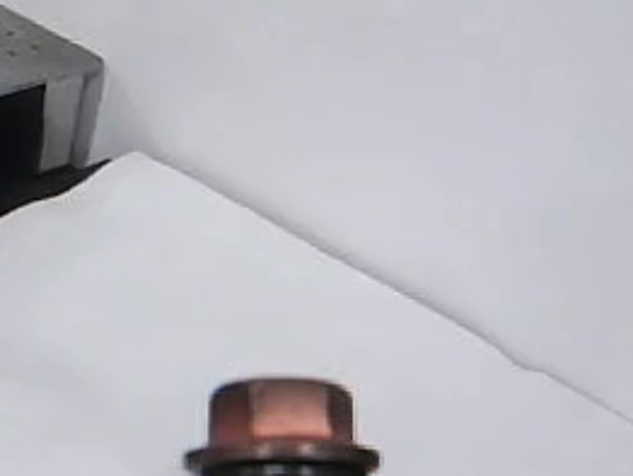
camera to point (607, 1) distance pls
Roughly is fine. Tell me briefly.
=> About 66 centimeters from the camera.
Is point (549, 223) or is point (295, 416) the farther one from the camera? Answer in a sentence.
=> Point (549, 223) is deeper.
Find the held bolt. Give the pixel, then the depth in centimetres.
=> (281, 419), 11 centimeters
